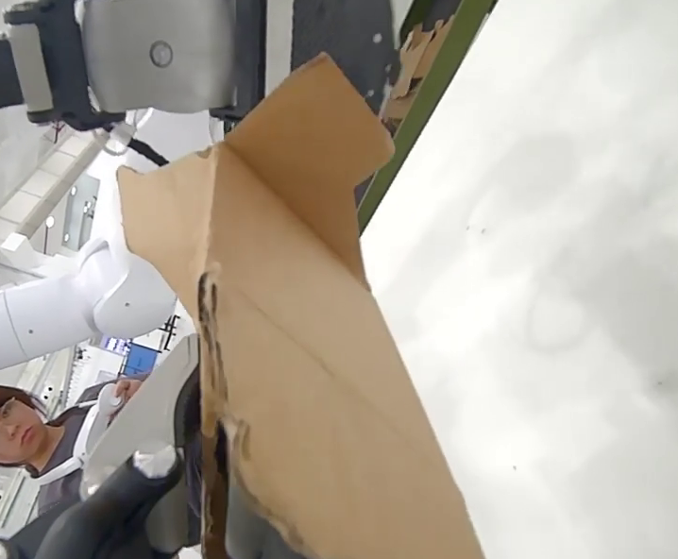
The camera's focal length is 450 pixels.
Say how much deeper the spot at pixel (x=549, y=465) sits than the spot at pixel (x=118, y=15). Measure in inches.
Estimated 5.4 in.

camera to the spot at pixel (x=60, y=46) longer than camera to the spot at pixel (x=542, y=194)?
no

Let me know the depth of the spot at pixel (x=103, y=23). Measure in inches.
I'd say 6.0 in.

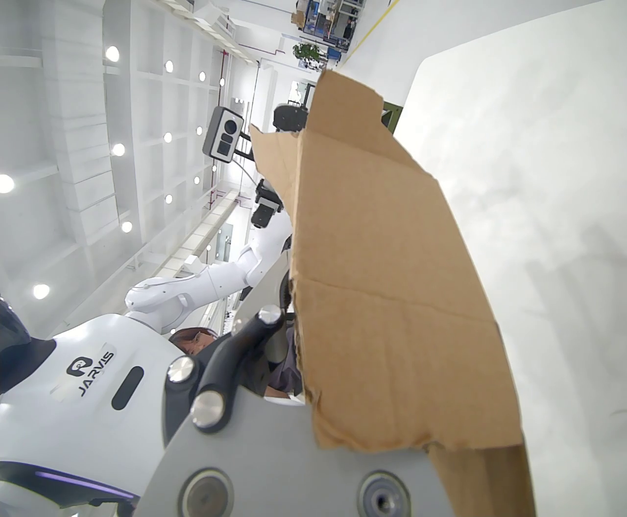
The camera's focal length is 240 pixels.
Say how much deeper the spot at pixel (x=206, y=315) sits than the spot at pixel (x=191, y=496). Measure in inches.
Estimated 224.1 in.

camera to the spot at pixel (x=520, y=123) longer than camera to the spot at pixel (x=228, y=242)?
no

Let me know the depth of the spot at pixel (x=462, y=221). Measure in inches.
I'd say 12.9 in.

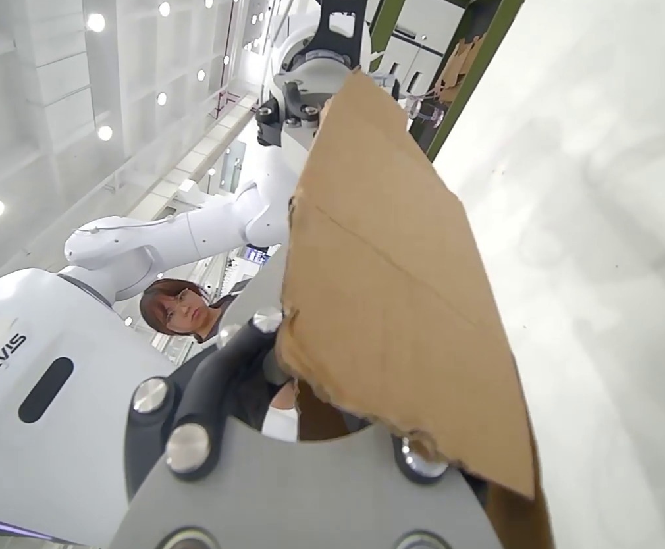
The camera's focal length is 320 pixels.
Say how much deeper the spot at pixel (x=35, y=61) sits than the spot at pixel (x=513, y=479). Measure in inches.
Estimated 120.3 in.

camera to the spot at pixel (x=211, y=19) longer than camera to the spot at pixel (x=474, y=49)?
yes

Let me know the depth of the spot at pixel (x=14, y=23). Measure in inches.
I'd say 108.1 in.

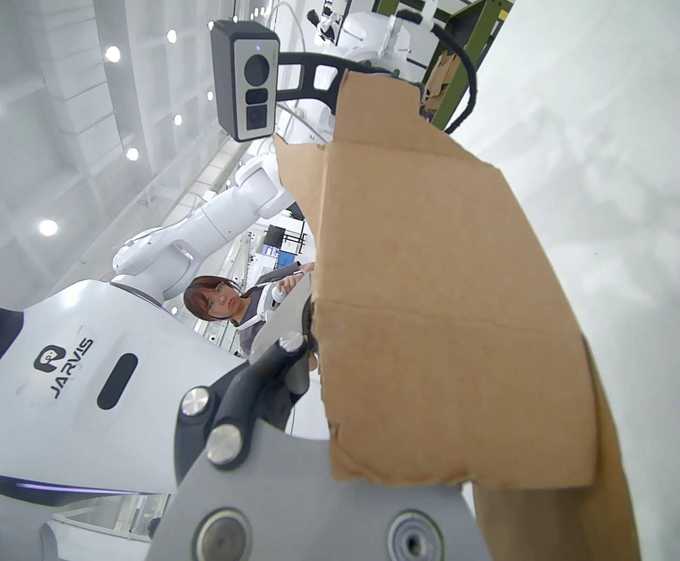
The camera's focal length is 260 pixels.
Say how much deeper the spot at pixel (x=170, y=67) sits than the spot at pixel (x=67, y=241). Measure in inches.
Estimated 29.7 in.

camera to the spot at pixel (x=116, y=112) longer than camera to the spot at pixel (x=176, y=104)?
no

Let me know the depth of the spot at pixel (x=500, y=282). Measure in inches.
I'd say 2.4 in.

